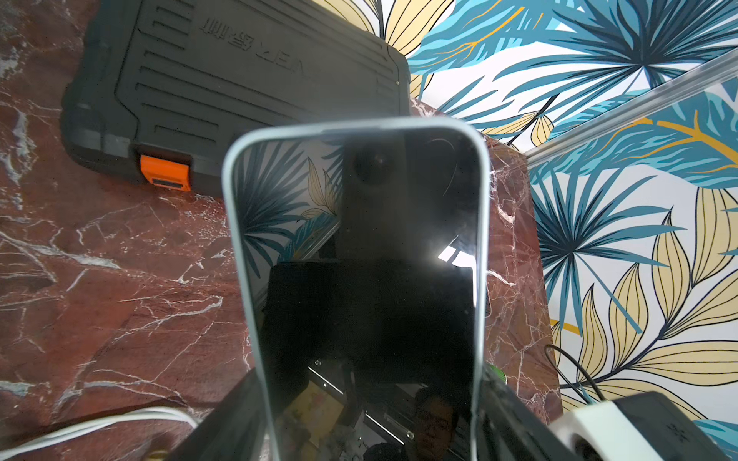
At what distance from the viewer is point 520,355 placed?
1.777 feet

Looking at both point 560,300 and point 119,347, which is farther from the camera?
point 560,300

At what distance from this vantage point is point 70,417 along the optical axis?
0.729 feet

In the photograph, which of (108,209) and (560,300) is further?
(560,300)

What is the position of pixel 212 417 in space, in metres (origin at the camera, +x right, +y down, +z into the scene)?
(-0.042, 0.047, 0.069)

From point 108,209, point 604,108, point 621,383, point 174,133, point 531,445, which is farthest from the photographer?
point 604,108

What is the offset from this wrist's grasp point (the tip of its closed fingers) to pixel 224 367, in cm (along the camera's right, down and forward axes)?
(-15.8, 9.2, 18.8)

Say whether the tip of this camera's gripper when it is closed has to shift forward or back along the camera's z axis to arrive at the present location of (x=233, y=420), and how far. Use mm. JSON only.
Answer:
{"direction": "back", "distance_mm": 26}

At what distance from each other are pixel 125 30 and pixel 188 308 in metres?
0.255

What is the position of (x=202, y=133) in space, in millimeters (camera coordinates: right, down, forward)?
(-161, -87, 252)

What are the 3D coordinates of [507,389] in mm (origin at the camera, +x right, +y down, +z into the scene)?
(42, 46, 78)

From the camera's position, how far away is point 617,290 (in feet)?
1.875

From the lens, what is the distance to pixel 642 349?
52.8 cm

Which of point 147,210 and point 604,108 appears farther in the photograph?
point 604,108

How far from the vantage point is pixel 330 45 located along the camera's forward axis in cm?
35.6

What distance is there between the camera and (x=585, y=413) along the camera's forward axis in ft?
0.359

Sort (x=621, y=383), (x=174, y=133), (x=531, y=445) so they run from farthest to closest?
(x=621, y=383), (x=174, y=133), (x=531, y=445)

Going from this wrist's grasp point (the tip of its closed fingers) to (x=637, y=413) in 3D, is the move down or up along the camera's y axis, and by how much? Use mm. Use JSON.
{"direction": "down", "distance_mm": 22}

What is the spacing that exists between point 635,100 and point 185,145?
0.854 m

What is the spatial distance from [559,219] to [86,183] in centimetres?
90.9

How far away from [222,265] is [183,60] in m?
0.203

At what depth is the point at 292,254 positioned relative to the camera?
0.257ft

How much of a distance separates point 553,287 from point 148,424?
0.829 metres

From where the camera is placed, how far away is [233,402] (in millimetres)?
74

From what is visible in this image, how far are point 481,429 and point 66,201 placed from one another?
0.378m

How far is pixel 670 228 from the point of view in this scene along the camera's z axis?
0.517 meters

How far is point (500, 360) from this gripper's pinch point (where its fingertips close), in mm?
522
